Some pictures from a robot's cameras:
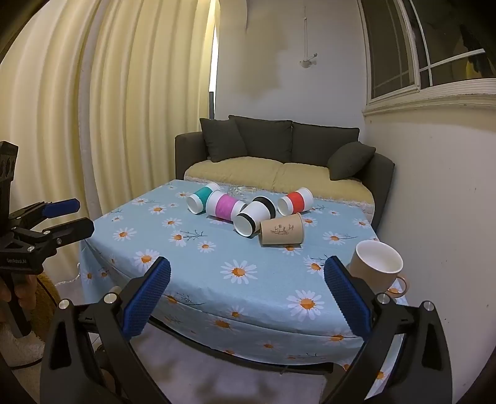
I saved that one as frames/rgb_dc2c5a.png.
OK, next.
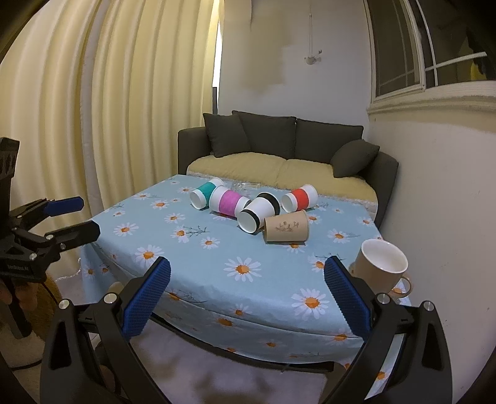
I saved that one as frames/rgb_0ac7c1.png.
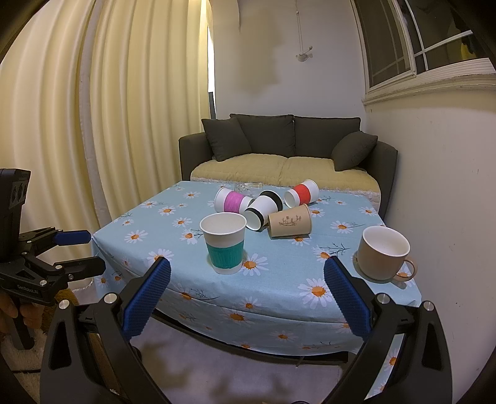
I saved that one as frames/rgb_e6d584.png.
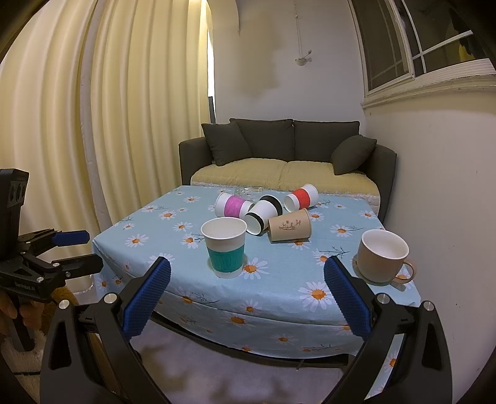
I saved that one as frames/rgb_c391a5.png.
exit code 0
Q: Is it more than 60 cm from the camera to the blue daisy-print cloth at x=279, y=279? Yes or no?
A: No
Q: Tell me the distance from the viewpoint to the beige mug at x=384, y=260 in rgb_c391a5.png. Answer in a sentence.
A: The estimated depth of the beige mug at x=384, y=260 in rgb_c391a5.png from the camera is 23.5 cm.
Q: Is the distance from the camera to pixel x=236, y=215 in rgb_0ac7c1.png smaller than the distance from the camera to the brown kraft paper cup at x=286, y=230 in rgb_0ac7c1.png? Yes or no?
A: No
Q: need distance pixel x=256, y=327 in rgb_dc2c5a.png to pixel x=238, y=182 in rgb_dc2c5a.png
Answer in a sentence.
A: distance from pixel x=256, y=327 in rgb_dc2c5a.png to pixel x=238, y=182 in rgb_dc2c5a.png is roughly 87.5 cm
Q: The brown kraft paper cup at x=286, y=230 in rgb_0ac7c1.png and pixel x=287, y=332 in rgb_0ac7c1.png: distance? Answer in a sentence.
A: The real-world distance between the brown kraft paper cup at x=286, y=230 in rgb_0ac7c1.png and pixel x=287, y=332 in rgb_0ac7c1.png is approximately 19.7 cm.
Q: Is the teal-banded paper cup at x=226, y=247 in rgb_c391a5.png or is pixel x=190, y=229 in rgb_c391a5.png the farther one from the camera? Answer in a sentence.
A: Between the teal-banded paper cup at x=226, y=247 in rgb_c391a5.png and pixel x=190, y=229 in rgb_c391a5.png, the greater distance from the camera belongs to pixel x=190, y=229 in rgb_c391a5.png.
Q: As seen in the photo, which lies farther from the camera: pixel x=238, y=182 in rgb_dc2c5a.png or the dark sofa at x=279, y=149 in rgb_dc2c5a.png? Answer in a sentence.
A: Of pixel x=238, y=182 in rgb_dc2c5a.png and the dark sofa at x=279, y=149 in rgb_dc2c5a.png, the one sitting further away is the dark sofa at x=279, y=149 in rgb_dc2c5a.png.
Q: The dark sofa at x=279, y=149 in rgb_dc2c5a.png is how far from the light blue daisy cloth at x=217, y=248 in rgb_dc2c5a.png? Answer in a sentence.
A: The distance separating the light blue daisy cloth at x=217, y=248 in rgb_dc2c5a.png and the dark sofa at x=279, y=149 in rgb_dc2c5a.png is roughly 121.6 cm.
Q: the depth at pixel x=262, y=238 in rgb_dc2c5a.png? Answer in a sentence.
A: Along the camera's viewing axis, pixel x=262, y=238 in rgb_dc2c5a.png is 38.9 cm out.
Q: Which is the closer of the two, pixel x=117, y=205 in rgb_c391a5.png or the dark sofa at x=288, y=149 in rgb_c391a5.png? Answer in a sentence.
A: Looking at pixel x=117, y=205 in rgb_c391a5.png and the dark sofa at x=288, y=149 in rgb_c391a5.png, what sits nearer the lens is pixel x=117, y=205 in rgb_c391a5.png.
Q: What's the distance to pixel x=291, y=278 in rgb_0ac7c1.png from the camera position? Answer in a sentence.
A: From the lens, pixel x=291, y=278 in rgb_0ac7c1.png is about 30.5 cm away.
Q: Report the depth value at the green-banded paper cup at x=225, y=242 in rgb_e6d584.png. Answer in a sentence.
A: From the lens, the green-banded paper cup at x=225, y=242 in rgb_e6d584.png is about 28.1 cm away.
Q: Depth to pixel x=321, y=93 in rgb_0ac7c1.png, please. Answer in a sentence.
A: The estimated depth of pixel x=321, y=93 in rgb_0ac7c1.png from the camera is 130.8 cm.
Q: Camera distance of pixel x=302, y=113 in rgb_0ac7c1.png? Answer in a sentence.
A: The distance between the lens and pixel x=302, y=113 in rgb_0ac7c1.png is 143.4 cm.
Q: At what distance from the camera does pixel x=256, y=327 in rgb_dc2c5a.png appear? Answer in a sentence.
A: Looking through the camera, pixel x=256, y=327 in rgb_dc2c5a.png is about 27.0 cm away.
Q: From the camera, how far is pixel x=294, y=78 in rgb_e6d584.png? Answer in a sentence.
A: The camera depth at pixel x=294, y=78 in rgb_e6d584.png is 133.5 cm.
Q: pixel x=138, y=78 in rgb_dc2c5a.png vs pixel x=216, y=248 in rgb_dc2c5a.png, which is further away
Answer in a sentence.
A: Ranking pixel x=138, y=78 in rgb_dc2c5a.png and pixel x=216, y=248 in rgb_dc2c5a.png by depth, the farther comes out as pixel x=138, y=78 in rgb_dc2c5a.png.
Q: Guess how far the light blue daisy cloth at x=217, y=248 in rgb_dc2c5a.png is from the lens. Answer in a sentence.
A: The light blue daisy cloth at x=217, y=248 in rgb_dc2c5a.png appears at a camera distance of 39.0 cm.
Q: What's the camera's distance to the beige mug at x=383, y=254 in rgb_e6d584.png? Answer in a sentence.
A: By my estimate, the beige mug at x=383, y=254 in rgb_e6d584.png is 23.5 cm from the camera.
